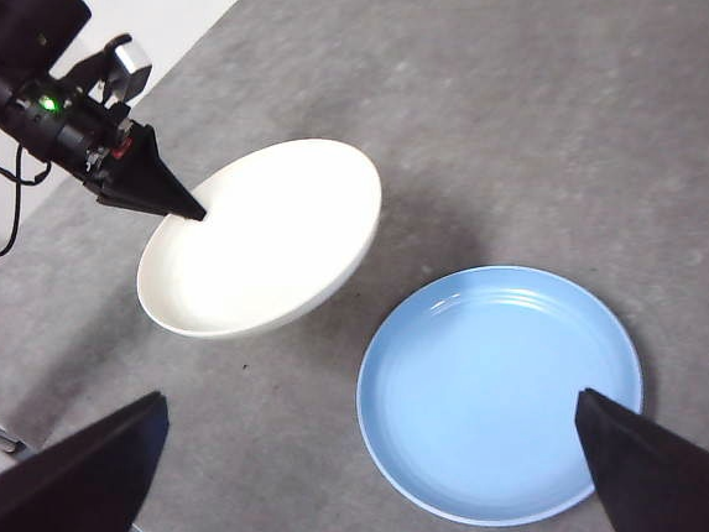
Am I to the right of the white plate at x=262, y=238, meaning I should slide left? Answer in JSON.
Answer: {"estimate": true}
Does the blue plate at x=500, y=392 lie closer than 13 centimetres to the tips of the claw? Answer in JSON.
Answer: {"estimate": false}
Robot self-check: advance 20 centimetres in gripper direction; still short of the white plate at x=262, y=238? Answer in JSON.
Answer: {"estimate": true}
